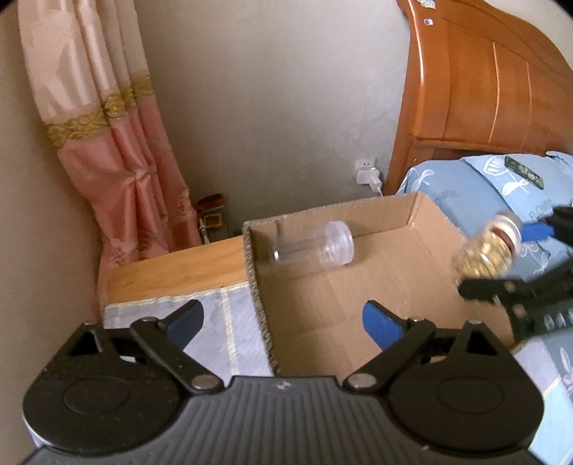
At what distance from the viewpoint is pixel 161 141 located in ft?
1.79

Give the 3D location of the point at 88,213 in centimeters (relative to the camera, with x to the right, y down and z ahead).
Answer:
(-48.2, -6.8, 53.0)

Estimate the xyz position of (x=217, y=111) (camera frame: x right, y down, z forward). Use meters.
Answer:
(-0.197, -0.383, 0.712)

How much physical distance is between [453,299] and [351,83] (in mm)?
718

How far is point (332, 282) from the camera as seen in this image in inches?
12.25

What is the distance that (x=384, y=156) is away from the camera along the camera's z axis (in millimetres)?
934

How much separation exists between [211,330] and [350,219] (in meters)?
0.22

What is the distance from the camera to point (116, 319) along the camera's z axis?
0.28m

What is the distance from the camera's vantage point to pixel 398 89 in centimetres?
74.1

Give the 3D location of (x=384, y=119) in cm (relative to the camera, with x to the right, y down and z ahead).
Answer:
(35.4, -42.5, 82.3)

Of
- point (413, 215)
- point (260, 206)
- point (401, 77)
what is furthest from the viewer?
point (260, 206)

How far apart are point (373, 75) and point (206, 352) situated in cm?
86.8

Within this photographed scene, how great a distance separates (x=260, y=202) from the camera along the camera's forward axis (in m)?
0.99

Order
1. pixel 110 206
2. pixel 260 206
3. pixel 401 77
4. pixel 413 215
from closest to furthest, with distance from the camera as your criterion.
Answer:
pixel 413 215, pixel 110 206, pixel 401 77, pixel 260 206

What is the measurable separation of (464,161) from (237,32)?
79.8 cm

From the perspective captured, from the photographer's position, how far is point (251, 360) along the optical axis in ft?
0.85

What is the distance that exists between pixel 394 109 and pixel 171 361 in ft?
3.21

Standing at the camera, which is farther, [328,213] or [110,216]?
[110,216]

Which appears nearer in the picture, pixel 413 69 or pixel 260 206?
pixel 413 69

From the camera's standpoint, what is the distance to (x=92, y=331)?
0.07 m

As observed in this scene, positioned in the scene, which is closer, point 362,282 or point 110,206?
point 362,282

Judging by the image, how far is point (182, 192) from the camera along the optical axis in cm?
66.6

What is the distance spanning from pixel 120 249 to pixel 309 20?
0.77 m
